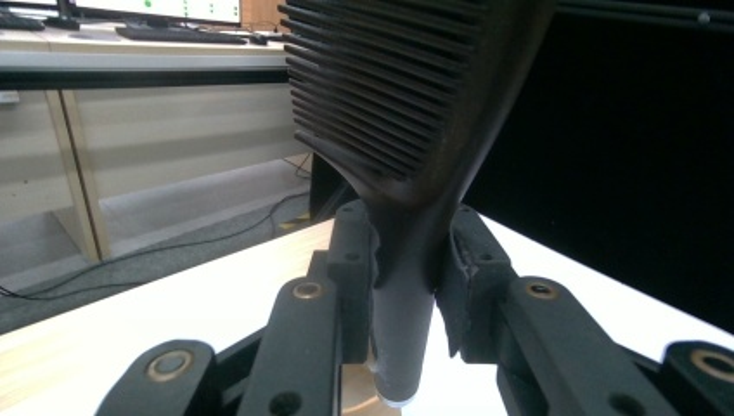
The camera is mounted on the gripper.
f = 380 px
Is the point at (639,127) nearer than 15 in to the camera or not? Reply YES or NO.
NO.
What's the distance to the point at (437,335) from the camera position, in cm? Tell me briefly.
The z-distance from the camera to the point at (437,335) is 36 cm.
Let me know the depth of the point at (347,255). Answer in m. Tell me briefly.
The point at (347,255) appears at a camera distance of 0.08 m.
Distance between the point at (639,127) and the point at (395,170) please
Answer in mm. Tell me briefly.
The estimated distance from the point at (395,170) to the point at (639,127) is 791 mm.
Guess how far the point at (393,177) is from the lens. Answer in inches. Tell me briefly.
The camera sees the point at (393,177) at a depth of 3 in.
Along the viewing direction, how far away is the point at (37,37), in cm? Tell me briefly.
The distance between the lens and the point at (37,37) is 99 cm.
